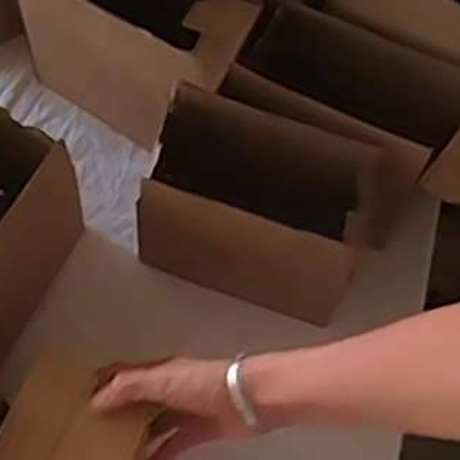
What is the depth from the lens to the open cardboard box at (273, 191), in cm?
75.8
